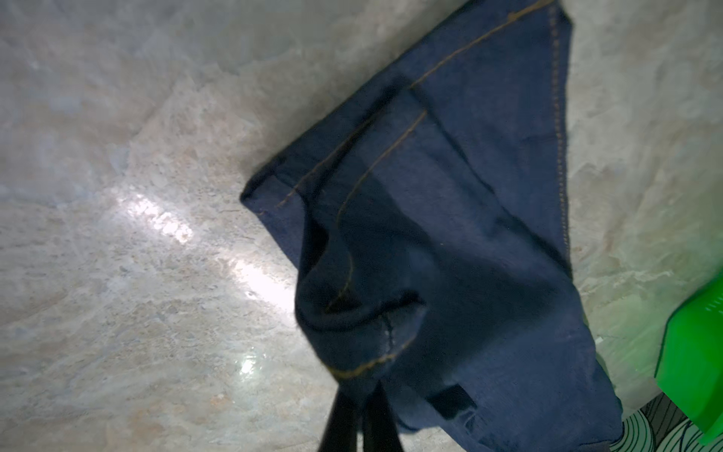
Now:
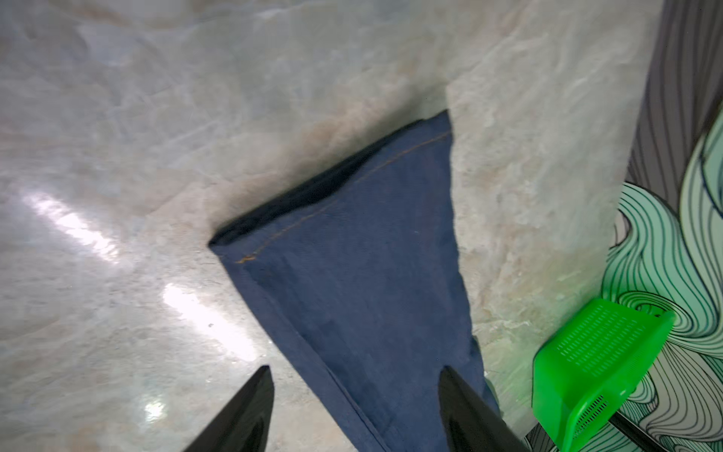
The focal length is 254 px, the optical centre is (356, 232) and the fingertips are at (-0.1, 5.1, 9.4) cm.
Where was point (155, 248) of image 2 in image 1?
[155, 192]
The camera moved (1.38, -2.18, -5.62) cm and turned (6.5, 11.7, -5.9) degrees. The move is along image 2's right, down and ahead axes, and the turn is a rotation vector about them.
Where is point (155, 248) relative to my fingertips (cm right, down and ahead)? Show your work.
Same point in image 1: (155, 192)
Lens distortion: small
Without the rotation = (155, 192) rotated by (-6.5, -11.7, 5.9) degrees = (63, 188)
Disparity in x = 63 − 155 = -92 px
Pixels from centre = 63 − 356 = -293 px
Depth = (focal length × move right − pixels from centre × move ahead) ÷ disparity = (254 × 1.38 − (-293) × (-5.62)) ÷ (-92) = (350.52 − 1646.66) ÷ (-92) = -1296.14 ÷ (-92) = 14.1 cm
Right of the camera = (x − centre x) × depth ÷ focal length = (155 − 356) × 14.1 ÷ 254 = -11.2 cm
Down from the camera = (y − centre y) × depth ÷ focal length = (248 − 232) × 14.1 ÷ 254 = 0.9 cm
From the fingertips = (right, down, depth) − fingertips = (-11.2, 0.9, 14.1) − (-0.1, 5.1, 9.4) = (-11.1, -4.2, 4.7) cm
Is that point where the fingertips would close? no
